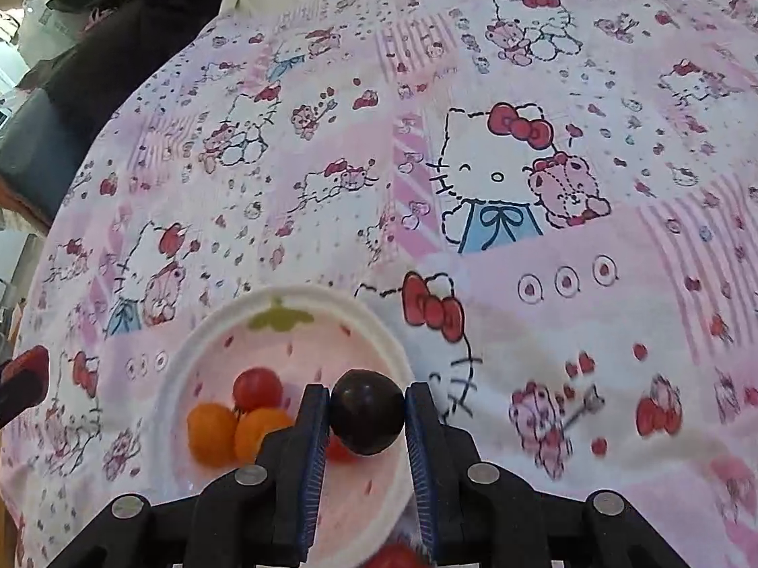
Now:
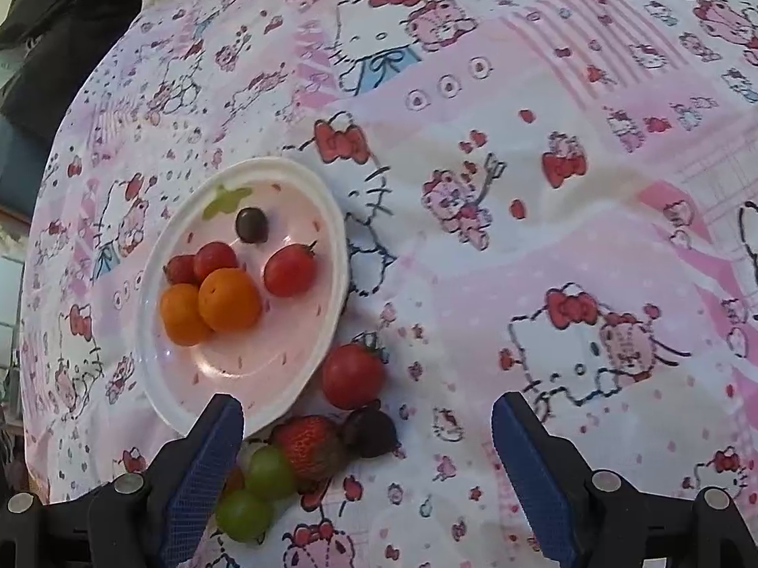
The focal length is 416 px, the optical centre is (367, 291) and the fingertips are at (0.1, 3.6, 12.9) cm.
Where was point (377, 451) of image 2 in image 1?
out of view
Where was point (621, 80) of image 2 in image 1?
[738, 338]
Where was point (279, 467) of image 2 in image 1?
out of view
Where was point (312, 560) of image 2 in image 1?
out of view
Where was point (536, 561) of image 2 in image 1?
out of view
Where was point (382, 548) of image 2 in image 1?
out of view
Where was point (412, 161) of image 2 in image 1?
[509, 363]
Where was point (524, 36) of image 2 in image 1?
[659, 248]
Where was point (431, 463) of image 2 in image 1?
out of view
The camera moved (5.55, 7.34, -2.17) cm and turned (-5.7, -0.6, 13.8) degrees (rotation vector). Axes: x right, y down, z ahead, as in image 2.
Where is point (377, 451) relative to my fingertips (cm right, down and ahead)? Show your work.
In image 1: out of view, so can't triangulate
Depth by eye ≈ 19.4 cm
Right of the camera ≈ 0.5 cm
Down from the camera ≈ 7.9 cm
From the fingertips = (right, down, depth) − fingertips = (0.5, 7.9, 19.4) − (0.1, 3.6, 12.9) = (0.4, 4.3, 6.5) cm
If I closed now, would that point be between the fingertips? no
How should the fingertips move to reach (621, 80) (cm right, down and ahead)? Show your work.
In image 1: (738, 338)
Lens distortion: too large to triangulate
Depth by eye ≈ 16.7 cm
Right of the camera ≈ 13.3 cm
Down from the camera ≈ -11.1 cm
From the fingertips = (right, down, depth) − fingertips = (13.3, -11.1, 16.7) − (0.1, 3.6, 12.9) = (13.2, -14.7, 3.8) cm
If I closed now, would that point be between the fingertips? no
